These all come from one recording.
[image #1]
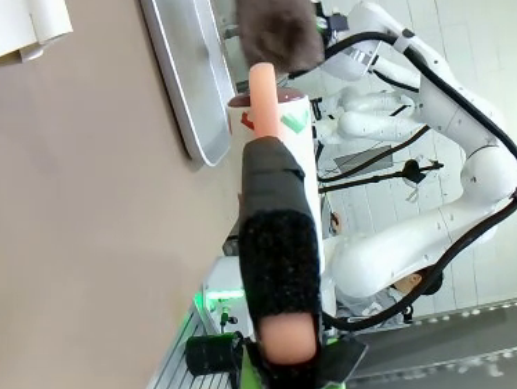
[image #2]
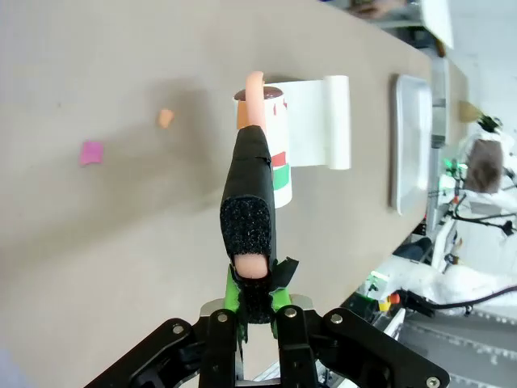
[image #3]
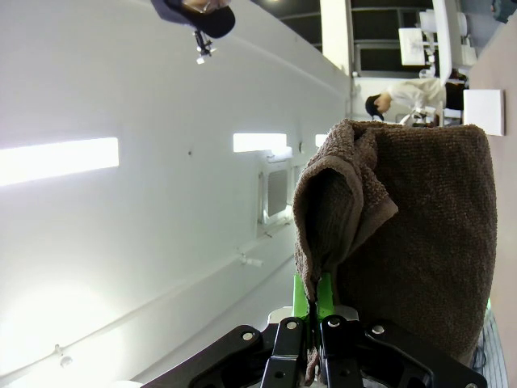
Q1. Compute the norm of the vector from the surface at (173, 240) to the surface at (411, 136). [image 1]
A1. 1.69m

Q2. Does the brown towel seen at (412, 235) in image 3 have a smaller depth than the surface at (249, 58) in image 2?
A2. yes

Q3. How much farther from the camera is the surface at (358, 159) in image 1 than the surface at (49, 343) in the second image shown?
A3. 2.36m

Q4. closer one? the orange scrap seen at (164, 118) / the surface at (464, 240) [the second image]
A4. the orange scrap seen at (164, 118)

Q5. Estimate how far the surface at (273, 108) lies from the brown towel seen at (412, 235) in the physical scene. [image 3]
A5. 3.16m

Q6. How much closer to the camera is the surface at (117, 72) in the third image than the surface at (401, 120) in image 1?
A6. 0.59m

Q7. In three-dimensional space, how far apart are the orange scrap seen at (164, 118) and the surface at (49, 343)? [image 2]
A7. 0.25m

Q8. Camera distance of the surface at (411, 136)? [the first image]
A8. 2.12m

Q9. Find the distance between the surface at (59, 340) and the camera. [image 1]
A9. 0.39m

